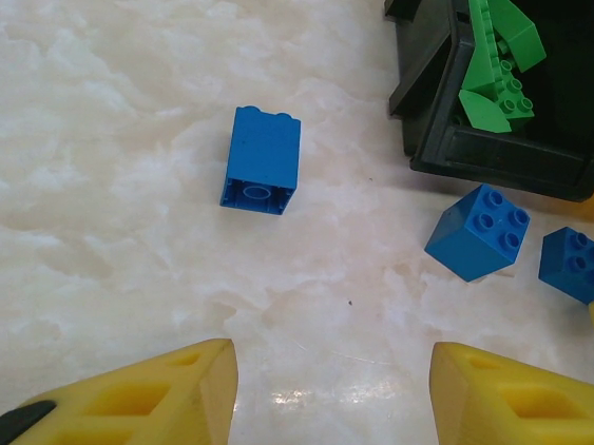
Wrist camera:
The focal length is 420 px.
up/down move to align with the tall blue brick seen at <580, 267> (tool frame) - 6.3 centimeters down
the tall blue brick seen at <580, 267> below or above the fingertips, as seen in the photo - above
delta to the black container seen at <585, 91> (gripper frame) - 15.6 centimeters to the right, 2.6 centimeters up, 19.4 centimeters forward
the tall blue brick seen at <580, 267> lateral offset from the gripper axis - 14.4 centimeters to the right
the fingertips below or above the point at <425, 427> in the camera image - above
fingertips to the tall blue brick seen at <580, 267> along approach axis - 13.3 centimeters
